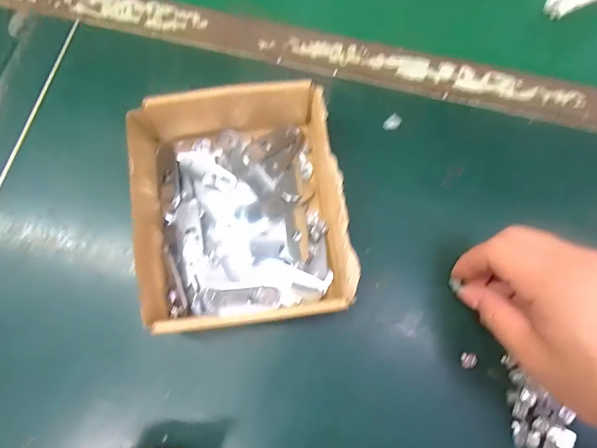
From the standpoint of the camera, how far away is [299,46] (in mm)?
342

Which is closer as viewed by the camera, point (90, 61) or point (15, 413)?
point (15, 413)

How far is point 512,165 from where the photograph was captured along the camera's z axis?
31.2 cm

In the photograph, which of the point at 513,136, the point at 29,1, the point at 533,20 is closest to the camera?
the point at 513,136

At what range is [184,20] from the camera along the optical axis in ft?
1.137

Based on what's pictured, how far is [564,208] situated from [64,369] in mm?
419

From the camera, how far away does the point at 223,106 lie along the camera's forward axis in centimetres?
28.7

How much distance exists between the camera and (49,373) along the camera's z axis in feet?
0.890

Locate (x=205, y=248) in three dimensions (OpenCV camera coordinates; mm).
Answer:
(-72, 19, 276)

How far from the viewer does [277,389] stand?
308 mm

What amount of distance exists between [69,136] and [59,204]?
2.49 inches

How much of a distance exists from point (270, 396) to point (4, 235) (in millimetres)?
254

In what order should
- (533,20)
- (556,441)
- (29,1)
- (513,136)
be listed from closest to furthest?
(556,441)
(513,136)
(29,1)
(533,20)

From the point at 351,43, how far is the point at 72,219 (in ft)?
0.976

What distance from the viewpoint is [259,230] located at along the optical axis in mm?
283

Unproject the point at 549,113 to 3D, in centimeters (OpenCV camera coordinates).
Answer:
(22.3, -9.9, 32.8)

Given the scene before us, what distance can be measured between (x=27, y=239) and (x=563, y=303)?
0.372m

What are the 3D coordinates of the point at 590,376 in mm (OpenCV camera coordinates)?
(147, 77, 186)

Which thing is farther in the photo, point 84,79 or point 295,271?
point 84,79

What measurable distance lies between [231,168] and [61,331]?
7.25 inches

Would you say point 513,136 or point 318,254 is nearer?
point 318,254

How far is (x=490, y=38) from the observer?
1.033 m

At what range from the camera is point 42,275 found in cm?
28.5
